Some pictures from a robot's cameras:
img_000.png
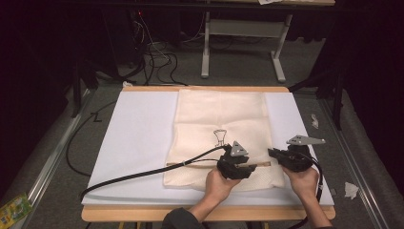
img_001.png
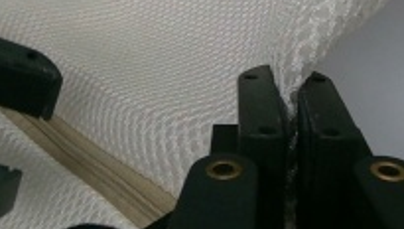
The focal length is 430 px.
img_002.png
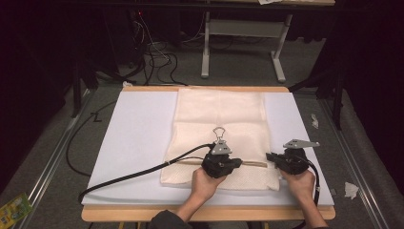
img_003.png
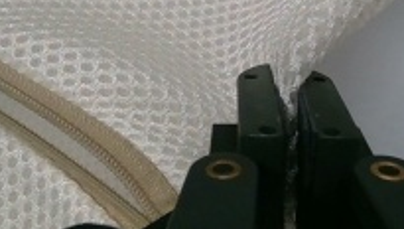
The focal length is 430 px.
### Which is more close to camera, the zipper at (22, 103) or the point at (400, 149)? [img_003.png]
the zipper at (22, 103)

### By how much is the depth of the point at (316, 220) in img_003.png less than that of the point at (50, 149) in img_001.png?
107 millimetres

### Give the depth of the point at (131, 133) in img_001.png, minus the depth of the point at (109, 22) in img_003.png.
40 millimetres

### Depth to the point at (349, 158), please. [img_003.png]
about 72 millimetres

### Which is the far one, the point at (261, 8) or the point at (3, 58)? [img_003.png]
the point at (261, 8)

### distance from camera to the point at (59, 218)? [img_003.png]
about 102 millimetres

